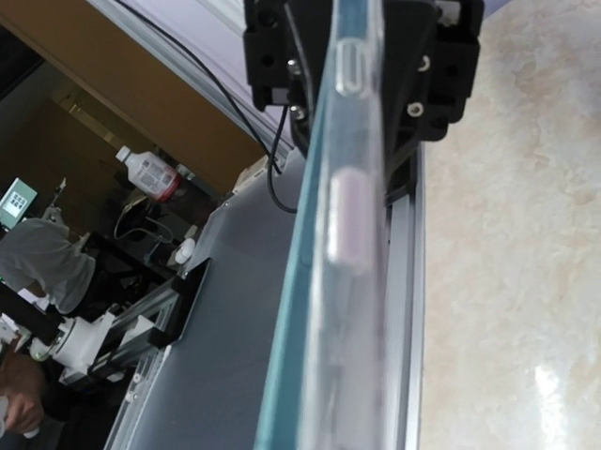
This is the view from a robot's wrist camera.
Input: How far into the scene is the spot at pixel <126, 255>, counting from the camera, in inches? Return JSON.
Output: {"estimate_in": 134.0}
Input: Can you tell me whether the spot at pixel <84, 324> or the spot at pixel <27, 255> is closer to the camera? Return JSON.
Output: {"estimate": "spot at pixel <84, 324>"}
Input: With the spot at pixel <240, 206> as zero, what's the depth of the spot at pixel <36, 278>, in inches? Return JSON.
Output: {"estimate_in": 59.5}
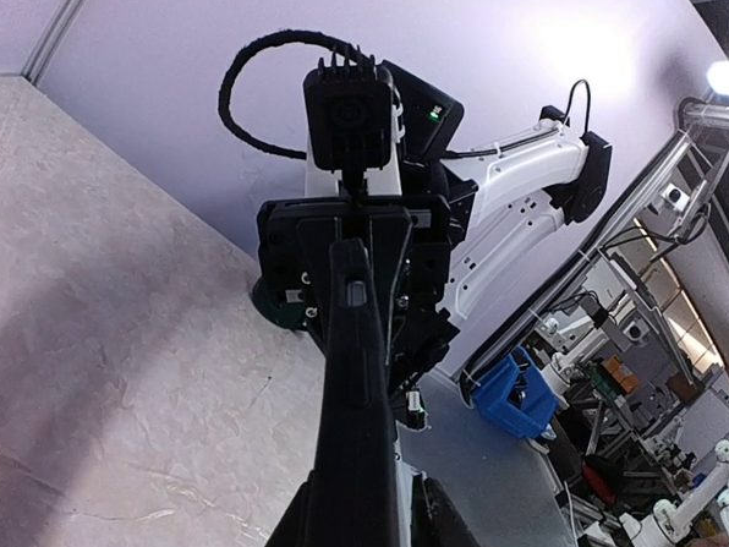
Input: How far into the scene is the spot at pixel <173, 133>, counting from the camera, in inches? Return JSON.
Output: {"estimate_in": 25.6}
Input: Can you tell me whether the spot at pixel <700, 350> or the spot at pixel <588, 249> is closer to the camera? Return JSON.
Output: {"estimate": "spot at pixel <588, 249>"}
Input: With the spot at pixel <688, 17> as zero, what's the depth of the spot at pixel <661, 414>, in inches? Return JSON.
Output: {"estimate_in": 92.6}
